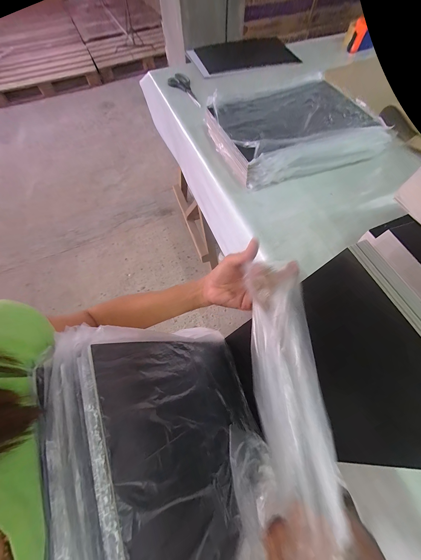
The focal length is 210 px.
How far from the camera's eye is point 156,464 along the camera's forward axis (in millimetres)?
212

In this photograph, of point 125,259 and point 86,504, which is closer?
point 86,504

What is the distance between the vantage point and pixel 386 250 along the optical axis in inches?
13.32

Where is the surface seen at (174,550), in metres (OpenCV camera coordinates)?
(-0.031, 0.235, 0.185)

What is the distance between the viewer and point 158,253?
139.0 centimetres

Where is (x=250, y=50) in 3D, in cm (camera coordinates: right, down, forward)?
(13.7, -77.7, 71.8)

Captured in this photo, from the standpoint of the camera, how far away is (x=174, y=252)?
136.9cm

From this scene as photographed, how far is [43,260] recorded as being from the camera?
1292 millimetres

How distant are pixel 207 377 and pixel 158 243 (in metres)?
1.155

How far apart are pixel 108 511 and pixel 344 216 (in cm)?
58.8

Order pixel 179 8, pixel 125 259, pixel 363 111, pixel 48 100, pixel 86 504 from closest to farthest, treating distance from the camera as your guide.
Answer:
pixel 86 504 < pixel 363 111 < pixel 179 8 < pixel 125 259 < pixel 48 100

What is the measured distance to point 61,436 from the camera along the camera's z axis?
0.619 feet

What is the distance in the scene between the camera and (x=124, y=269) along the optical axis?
4.233 ft

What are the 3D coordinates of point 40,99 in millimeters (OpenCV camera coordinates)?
(-1229, -1313, 1542)

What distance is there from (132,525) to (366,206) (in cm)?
63.2

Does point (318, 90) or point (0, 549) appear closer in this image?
point (0, 549)

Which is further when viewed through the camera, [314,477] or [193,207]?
[193,207]

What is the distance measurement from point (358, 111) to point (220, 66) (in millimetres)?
519

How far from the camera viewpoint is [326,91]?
55.6 cm

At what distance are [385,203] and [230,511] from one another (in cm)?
62.5

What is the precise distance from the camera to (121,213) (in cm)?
143.6

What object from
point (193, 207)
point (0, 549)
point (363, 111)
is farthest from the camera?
point (193, 207)

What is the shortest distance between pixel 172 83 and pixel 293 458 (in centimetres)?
98.8
